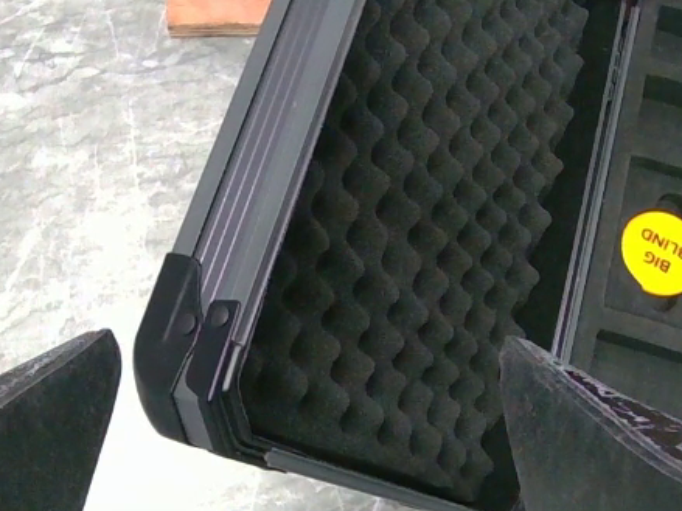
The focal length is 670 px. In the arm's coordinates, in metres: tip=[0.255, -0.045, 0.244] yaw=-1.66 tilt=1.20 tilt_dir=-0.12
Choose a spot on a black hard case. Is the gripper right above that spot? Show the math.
Black hard case: at (210, 291)
Spot straight below the gripper: (298, 393)
Gap right in the image: about -0.025 m
Gap up in the image: about 0.021 m
Image right, in the arm's axes = (cos(yaw), sin(yaw)) = (cos(-1.66), sin(-1.66)) = (-0.089, -0.996)
Image up, in the arm's axes = (-sin(yaw), cos(yaw)) = (0.996, -0.089)
Move = gap right * image right + gap up * image up = -0.025 * (-0.089, -0.996) + 0.021 * (0.996, -0.089) = (0.023, 0.023) m
Target = tip + move = (0.255, -0.045) + (0.023, 0.023) = (0.278, -0.022) m
Distance to move = sqrt(0.023^2 + 0.023^2) = 0.033 m
Lined up (within 0.02 m)? 0.033 >= 0.02, so no
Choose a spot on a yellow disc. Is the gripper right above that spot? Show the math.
Yellow disc: at (662, 252)
Spot straight below the gripper: (298, 393)
Gap right in the image: about 0.203 m
Gap up in the image: about 0.097 m
Image right, in the arm's axes = (cos(yaw), sin(yaw)) = (cos(-1.66), sin(-1.66)) = (-0.089, -0.996)
Image up, in the arm's axes = (-sin(yaw), cos(yaw)) = (0.996, -0.089)
Move = gap right * image right + gap up * image up = 0.203 * (-0.089, -0.996) + 0.097 * (0.996, -0.089) = (0.079, -0.211) m
Target = tip + move = (0.255, -0.045) + (0.079, -0.211) = (0.334, -0.256) m
Distance to move = sqrt(0.079^2 + (-0.211)^2) = 0.225 m
Lined up (within 0.02 m)? 0.225 >= 0.02, so no
